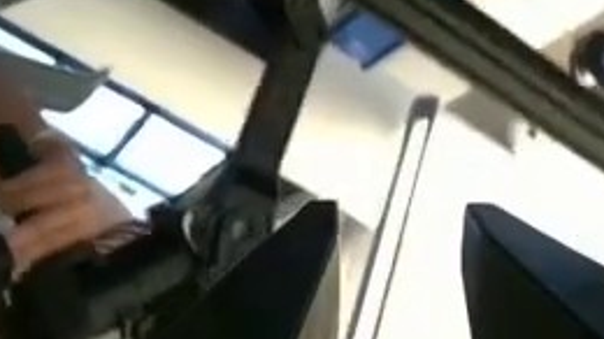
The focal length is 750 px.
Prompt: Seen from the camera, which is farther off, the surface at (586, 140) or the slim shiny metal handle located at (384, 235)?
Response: the slim shiny metal handle located at (384, 235)

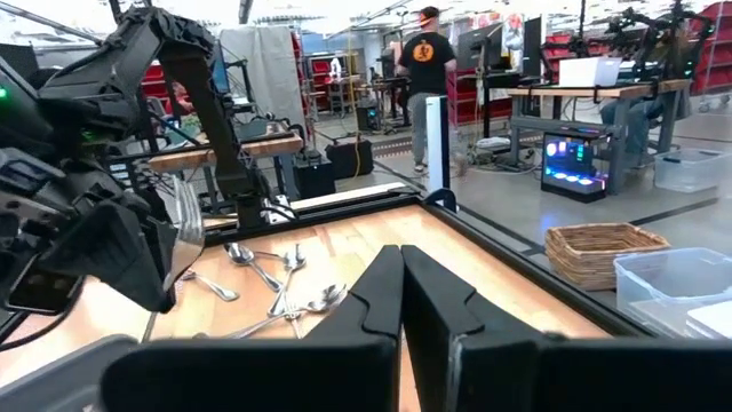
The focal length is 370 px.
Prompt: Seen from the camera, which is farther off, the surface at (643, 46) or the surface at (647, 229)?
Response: the surface at (643, 46)

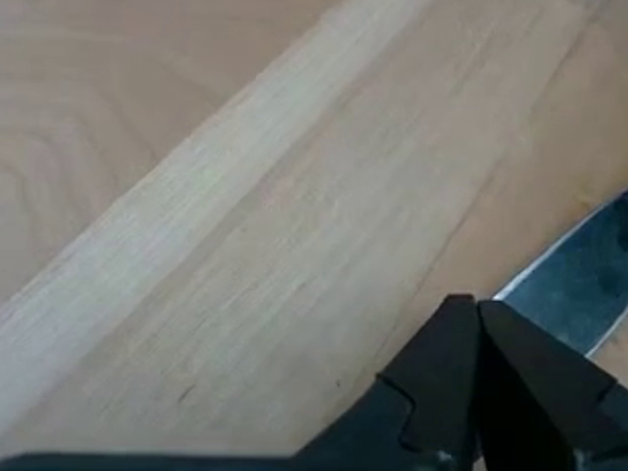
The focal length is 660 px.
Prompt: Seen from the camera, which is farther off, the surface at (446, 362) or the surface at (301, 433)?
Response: the surface at (301, 433)

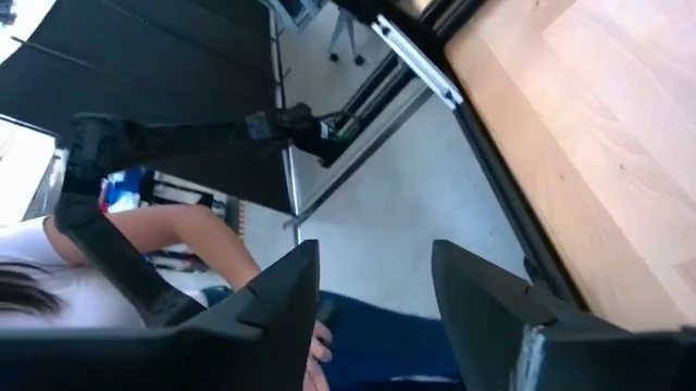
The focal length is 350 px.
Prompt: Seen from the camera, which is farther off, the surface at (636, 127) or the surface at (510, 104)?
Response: the surface at (510, 104)

